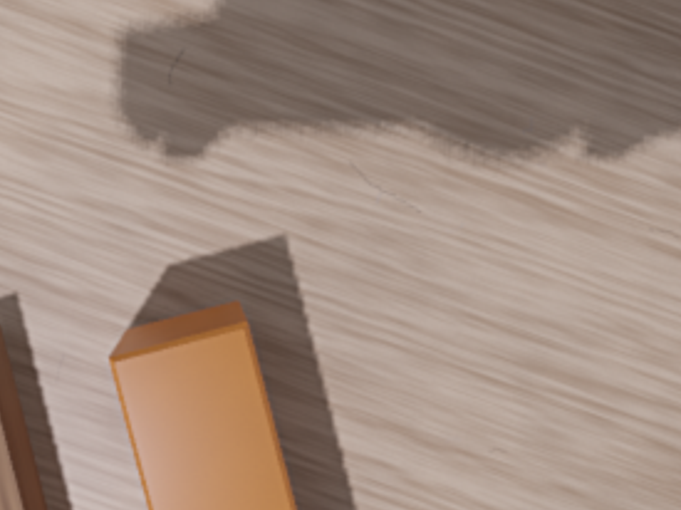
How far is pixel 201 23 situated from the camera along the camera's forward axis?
0.236 metres

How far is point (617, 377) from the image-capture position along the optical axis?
0.267 meters

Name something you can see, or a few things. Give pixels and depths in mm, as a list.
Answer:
- block (219,501): 196 mm

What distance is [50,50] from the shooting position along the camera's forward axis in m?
0.228

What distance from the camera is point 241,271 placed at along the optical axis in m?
0.243

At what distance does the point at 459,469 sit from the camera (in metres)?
0.259

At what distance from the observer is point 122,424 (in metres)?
0.239

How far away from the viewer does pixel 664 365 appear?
0.270m

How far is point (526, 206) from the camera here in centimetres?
25.9
